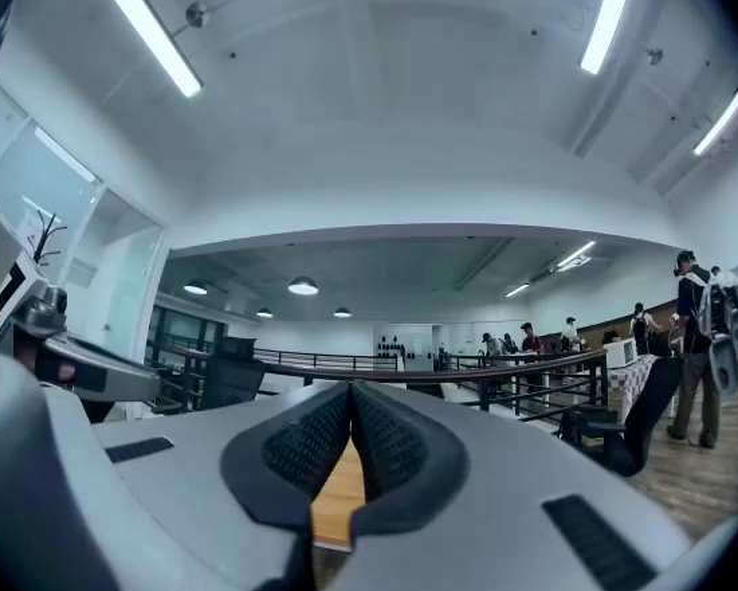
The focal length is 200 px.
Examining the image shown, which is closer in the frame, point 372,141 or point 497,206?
point 497,206

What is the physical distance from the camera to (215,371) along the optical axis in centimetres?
133.7

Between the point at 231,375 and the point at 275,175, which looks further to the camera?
the point at 275,175

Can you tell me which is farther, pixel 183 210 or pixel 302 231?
pixel 183 210

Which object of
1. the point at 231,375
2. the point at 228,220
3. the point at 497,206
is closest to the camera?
the point at 231,375

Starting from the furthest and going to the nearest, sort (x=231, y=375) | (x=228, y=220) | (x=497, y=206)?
1. (x=228, y=220)
2. (x=497, y=206)
3. (x=231, y=375)

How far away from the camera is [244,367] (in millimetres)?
1386

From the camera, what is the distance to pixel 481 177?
1987 mm

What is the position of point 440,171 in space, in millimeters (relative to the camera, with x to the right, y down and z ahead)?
(843, -1398, 2048)

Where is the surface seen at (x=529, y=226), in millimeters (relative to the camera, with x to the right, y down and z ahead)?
(1669, -681, 1768)

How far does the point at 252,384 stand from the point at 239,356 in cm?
25.1

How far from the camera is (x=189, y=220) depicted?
7.540 feet

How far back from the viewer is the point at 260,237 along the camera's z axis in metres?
2.059

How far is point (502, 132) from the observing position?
2153mm

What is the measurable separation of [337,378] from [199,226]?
2.785 meters

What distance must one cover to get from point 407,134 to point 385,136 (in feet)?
0.935

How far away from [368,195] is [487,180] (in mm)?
1388

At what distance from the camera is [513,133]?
214.2 centimetres

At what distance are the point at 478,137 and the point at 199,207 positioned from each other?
13.744 ft

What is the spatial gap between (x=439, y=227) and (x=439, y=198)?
13.38 inches

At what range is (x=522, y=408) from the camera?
2.815 metres

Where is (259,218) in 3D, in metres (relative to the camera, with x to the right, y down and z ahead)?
(-1.295, -0.915, 2.122)

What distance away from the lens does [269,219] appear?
2.094 meters
